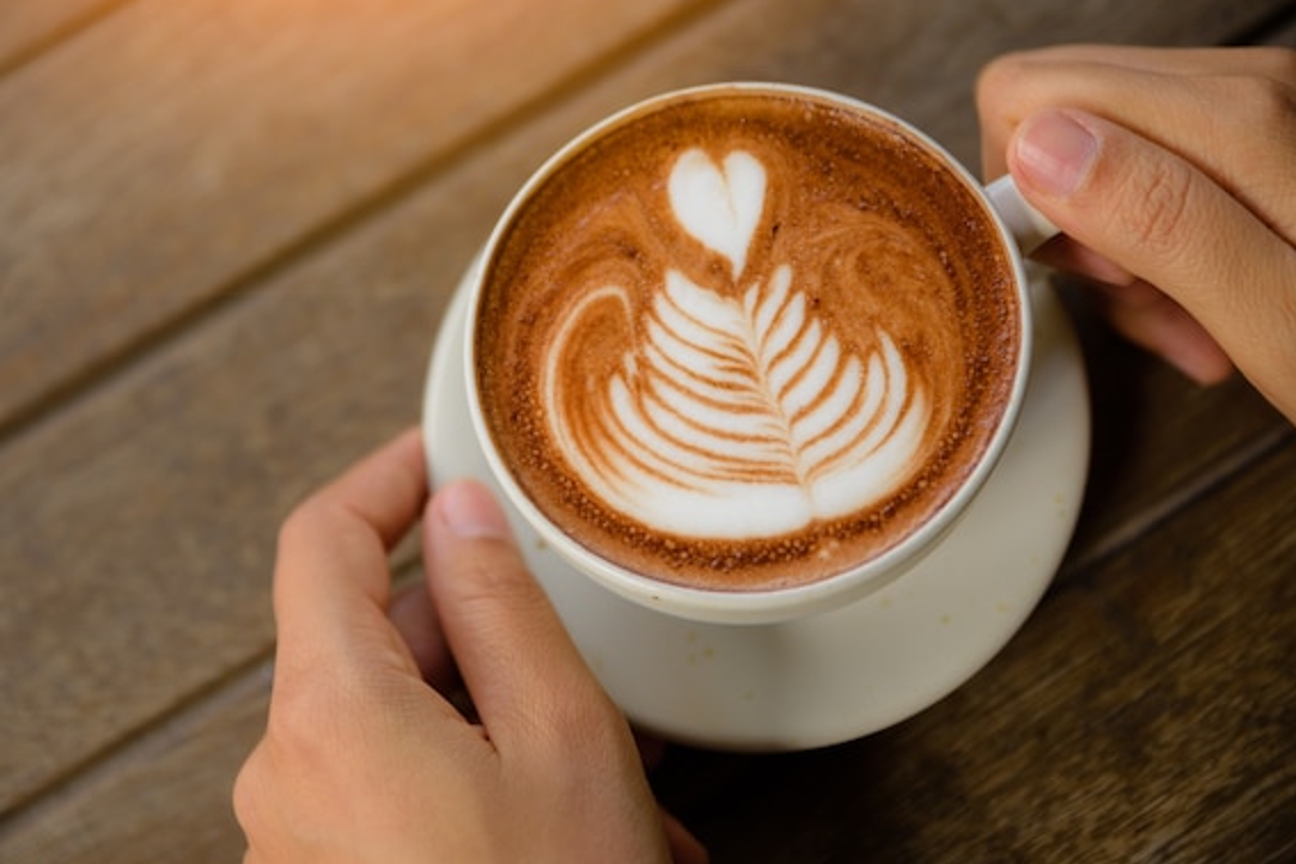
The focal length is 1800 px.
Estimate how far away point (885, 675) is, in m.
0.370
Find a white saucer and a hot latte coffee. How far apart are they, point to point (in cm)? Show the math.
White saucer: pixel (840, 643), depth ≈ 37.3 cm
Hot latte coffee: pixel (746, 341), depth ≈ 35.9 cm
Difference in the image plane ≈ 6.5 cm
Depth difference = 37.3 - 35.9 = 1.4 cm
Straight-line distance = √(difference in the image plane² + depth difference²) = √(6.5² + 1.4²) = 6.6 cm
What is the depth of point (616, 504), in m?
0.355
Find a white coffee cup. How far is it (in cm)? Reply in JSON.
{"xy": [840, 584], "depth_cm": 33.7}
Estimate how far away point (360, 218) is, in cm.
44.1
